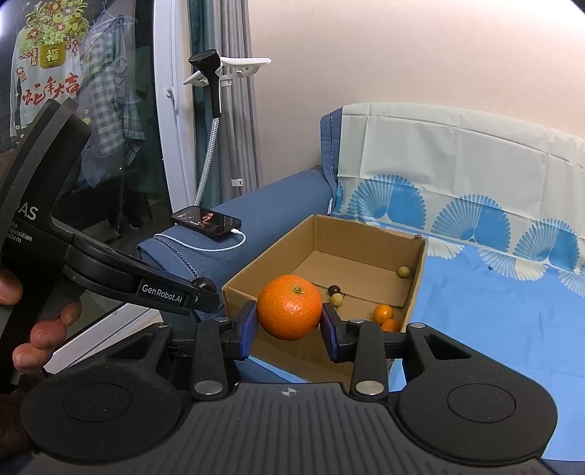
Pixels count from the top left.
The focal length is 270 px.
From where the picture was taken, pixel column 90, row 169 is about 117.6 cm away.
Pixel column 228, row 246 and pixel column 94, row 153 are 125.7 cm apart.
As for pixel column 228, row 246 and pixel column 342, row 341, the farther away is pixel column 228, row 246.
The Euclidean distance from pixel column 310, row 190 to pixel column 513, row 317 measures 67.8 cm.
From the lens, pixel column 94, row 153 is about 116.2 cm away.
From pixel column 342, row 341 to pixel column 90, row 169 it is 161.8 cm.
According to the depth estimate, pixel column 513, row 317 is 45.2 cm from the camera.
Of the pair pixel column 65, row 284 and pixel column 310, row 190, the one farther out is pixel column 310, row 190.
